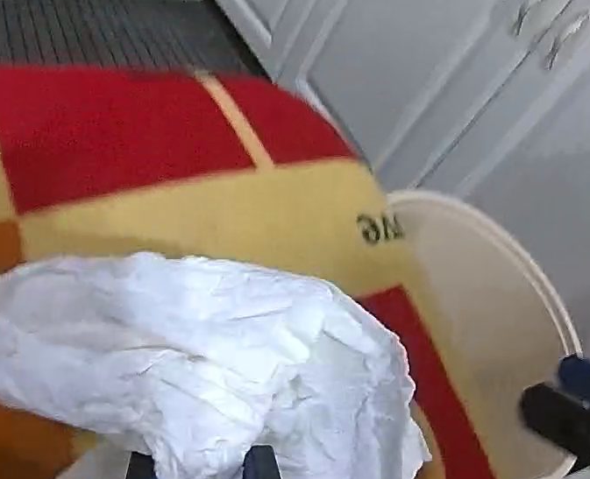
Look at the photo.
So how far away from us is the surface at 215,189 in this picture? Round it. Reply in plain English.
From where the picture was taken, the surface at 215,189 is about 26 centimetres away.
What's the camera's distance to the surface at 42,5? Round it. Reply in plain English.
The range from the camera to the surface at 42,5 is 117 centimetres.
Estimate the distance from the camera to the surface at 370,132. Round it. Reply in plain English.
The distance between the camera and the surface at 370,132 comes out to 100 centimetres.
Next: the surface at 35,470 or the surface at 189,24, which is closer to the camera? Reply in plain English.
Of the surface at 35,470 and the surface at 189,24, the lower depth value goes to the surface at 35,470.
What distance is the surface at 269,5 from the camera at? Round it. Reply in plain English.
The estimated depth of the surface at 269,5 from the camera is 120 centimetres.
